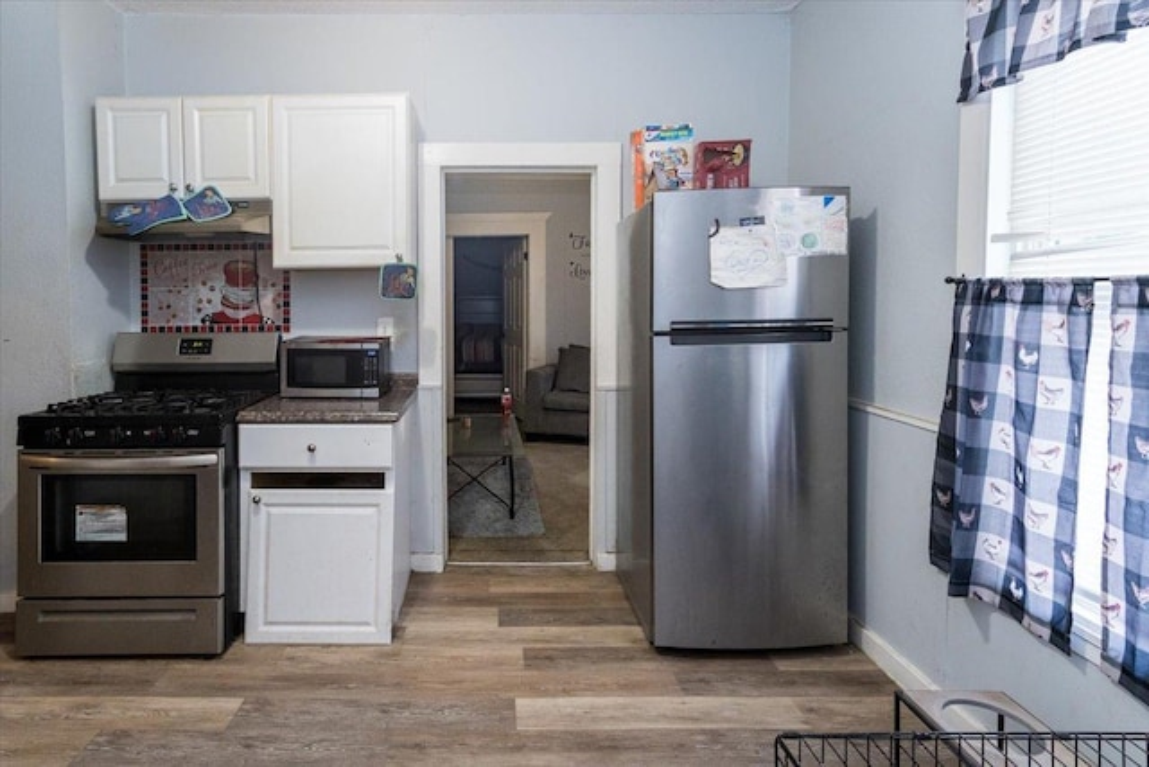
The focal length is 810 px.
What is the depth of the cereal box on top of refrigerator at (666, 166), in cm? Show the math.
Edges: (640, 127), (640, 208)
True size ≈ 31.8 cm
Size in pixels = 208 − 127 = 81 px
Distance = focal length × true size / size in pixels = 810 × 31.8 / 81 = 318.0 cm
